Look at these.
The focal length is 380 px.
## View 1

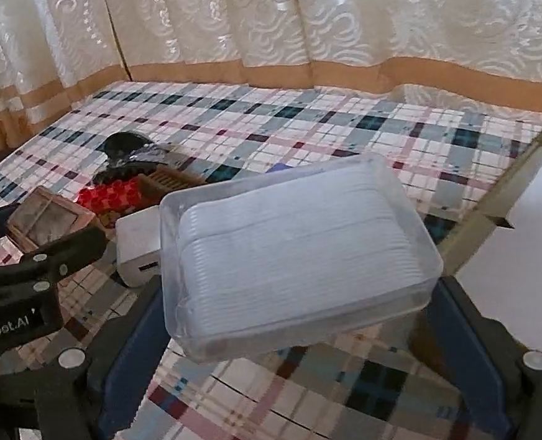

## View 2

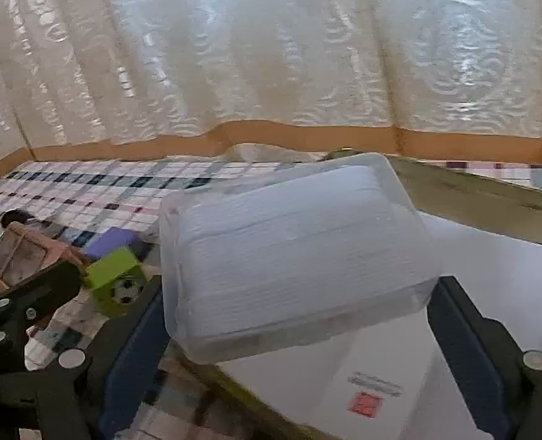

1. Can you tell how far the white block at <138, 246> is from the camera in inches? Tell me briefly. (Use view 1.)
Roughly 9 inches from the viewpoint.
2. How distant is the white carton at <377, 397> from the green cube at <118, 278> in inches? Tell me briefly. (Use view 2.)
8 inches
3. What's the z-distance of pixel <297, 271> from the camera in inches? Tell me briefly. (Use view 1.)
Somewhere near 4 inches.
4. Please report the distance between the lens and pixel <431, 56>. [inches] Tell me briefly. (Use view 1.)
Around 13 inches.
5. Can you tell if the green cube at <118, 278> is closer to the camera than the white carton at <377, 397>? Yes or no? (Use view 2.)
no
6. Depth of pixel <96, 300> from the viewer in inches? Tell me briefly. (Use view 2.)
It's about 10 inches away.
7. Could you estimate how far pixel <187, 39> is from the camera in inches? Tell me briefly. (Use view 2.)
The camera is 15 inches from pixel <187, 39>.
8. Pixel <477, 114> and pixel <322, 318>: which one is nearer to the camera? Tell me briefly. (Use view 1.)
Pixel <322, 318> is the nearer one.
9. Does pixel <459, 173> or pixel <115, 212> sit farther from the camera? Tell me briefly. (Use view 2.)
Looks like pixel <115, 212>.
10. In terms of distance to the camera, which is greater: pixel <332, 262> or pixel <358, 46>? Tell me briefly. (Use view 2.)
Farther: pixel <358, 46>
